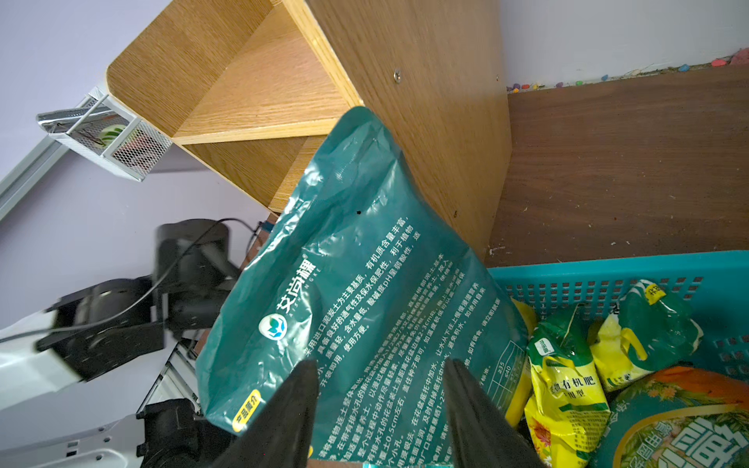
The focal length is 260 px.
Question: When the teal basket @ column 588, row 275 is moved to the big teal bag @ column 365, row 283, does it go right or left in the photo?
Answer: Left.

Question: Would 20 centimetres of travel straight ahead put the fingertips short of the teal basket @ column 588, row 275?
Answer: Nope.

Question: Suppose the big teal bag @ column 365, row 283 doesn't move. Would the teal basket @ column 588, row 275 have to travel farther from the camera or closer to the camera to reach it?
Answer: Closer.

